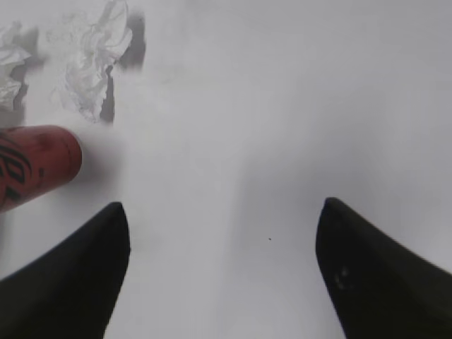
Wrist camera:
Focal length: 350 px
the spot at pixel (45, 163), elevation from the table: 7cm
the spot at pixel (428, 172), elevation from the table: 0cm
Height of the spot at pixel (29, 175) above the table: 9cm
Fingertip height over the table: 19cm
